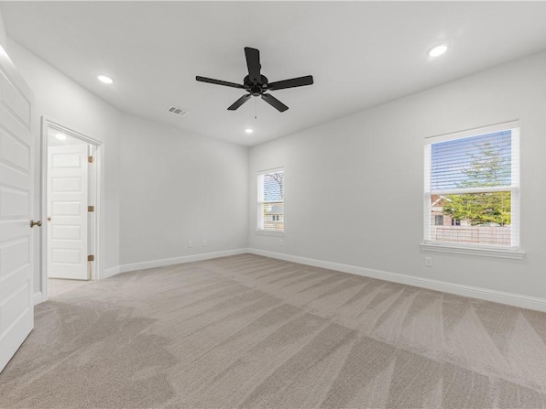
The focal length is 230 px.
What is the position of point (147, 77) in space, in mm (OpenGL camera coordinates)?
(-1616, 1641, -3035)

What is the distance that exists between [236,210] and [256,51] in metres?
4.12

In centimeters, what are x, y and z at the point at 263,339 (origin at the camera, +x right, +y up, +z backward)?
(-7, -112, -191)

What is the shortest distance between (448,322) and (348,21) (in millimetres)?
2985

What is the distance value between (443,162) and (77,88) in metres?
5.11

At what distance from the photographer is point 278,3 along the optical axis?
6.29 ft

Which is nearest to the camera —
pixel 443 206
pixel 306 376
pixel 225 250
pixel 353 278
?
pixel 306 376

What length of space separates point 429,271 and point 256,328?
2.53 m

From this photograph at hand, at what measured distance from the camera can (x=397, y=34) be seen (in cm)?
219

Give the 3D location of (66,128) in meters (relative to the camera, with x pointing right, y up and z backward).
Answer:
(-2.70, 1.00, -3.12)

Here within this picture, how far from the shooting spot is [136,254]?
4262mm

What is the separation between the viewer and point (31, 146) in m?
2.14

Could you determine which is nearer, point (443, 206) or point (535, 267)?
point (535, 267)

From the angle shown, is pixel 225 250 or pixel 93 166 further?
pixel 225 250

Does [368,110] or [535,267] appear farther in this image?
[368,110]

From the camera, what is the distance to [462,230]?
2928 mm

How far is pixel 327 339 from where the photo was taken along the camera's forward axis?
75.1 inches

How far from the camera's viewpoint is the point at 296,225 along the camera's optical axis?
4.98 m

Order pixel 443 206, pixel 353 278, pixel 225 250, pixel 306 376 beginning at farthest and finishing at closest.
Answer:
pixel 225 250 > pixel 353 278 > pixel 443 206 > pixel 306 376

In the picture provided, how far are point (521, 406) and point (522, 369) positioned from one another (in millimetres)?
440

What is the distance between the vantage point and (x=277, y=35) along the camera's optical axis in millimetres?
2241

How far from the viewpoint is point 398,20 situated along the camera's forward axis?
204 cm

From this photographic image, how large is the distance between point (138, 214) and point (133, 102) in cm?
192
